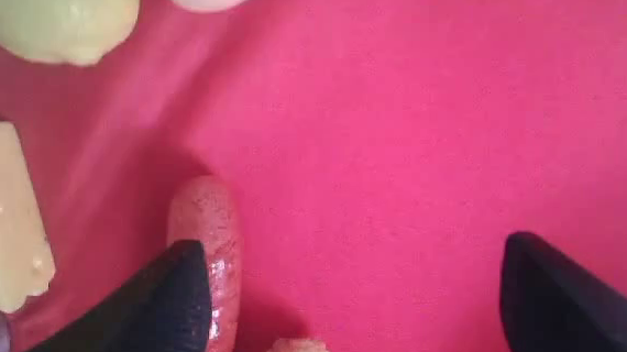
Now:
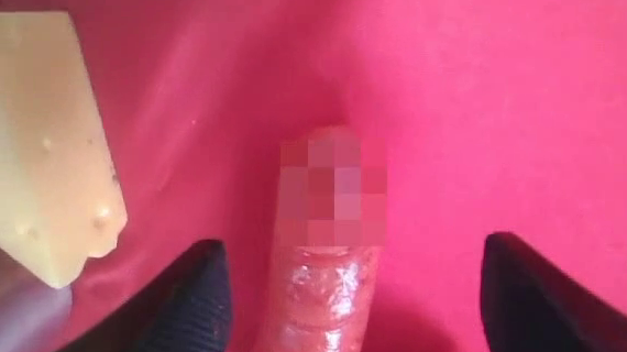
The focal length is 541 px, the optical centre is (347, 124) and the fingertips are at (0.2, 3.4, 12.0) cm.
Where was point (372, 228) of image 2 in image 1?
[235, 238]
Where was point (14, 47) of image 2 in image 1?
out of view
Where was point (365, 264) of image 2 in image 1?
[230, 262]
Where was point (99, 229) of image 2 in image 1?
[36, 274]
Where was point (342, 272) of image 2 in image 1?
[214, 266]
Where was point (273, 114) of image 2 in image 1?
[160, 180]
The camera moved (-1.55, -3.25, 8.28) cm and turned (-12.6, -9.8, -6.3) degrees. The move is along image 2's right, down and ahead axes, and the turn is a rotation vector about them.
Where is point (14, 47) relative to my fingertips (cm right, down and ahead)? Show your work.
Match in image 1: out of view, so can't triangulate
Depth ≈ 13.5 cm
Right of the camera = (x − centre x) × depth / focal length = (14 − 347) × 13.5 / 541 = -8.3 cm
Down from the camera = (y − centre y) × depth / focal length = (47 − 124) × 13.5 / 541 = -1.9 cm
Offset = (right, down, depth) − fingertips = (-8.3, -1.9, 13.5) − (0.2, 3.4, 12.0) = (-8.5, -5.3, 1.5) cm
Between the fingers? no
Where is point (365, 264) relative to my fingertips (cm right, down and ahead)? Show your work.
Match in image 1: (230, 262)
Lens distortion: small
Without the rotation = (230, 262) rotated by (12.6, 9.8, 6.3) degrees = (319, 131)
Disparity in y = 131 − 264 = -133 px
Pixels from centre = 131 − 124 = 7 px
Depth = (focal length × move down − pixels from centre × move ahead) / disparity = (541 × (-3.25) − 7 × 8.28) / (-133) = (-1758.25 − 57.96) / (-133) = -1816.21 / (-133) = 13.7 cm
Right of the camera = (x − centre x) × depth / focal length = (365 − 347) × 13.7 / 541 = 0.5 cm
Down from the camera = (y − centre y) × depth / focal length = (264 − 124) × 13.7 / 541 = 3.5 cm
Offset = (right, down, depth) − fingertips = (0.5, 3.5, 13.7) − (0.2, 3.4, 12.0) = (0.3, 0.1, 1.7) cm
Between the fingers? no
